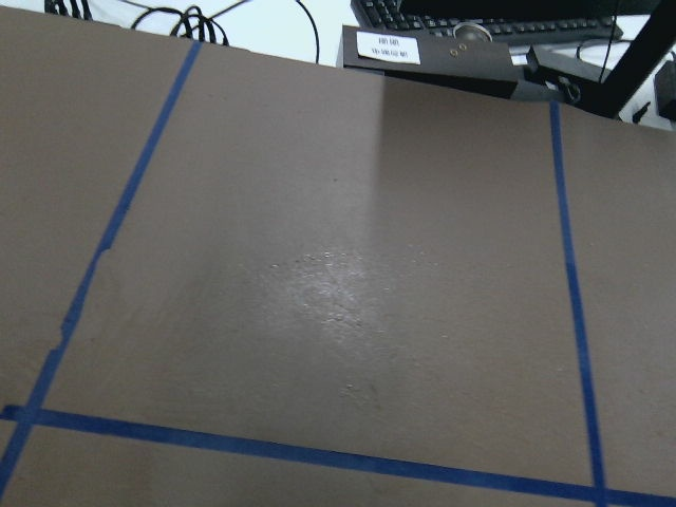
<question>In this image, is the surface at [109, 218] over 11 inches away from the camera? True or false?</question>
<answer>True</answer>
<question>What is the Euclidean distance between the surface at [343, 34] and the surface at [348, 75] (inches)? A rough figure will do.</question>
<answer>Roughly 5 inches</answer>
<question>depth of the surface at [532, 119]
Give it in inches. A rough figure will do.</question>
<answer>Roughly 21 inches</answer>
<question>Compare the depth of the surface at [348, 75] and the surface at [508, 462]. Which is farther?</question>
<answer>The surface at [348, 75]</answer>
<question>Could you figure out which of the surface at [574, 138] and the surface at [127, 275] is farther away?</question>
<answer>The surface at [574, 138]</answer>
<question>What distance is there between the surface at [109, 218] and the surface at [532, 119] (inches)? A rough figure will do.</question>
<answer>Roughly 17 inches</answer>
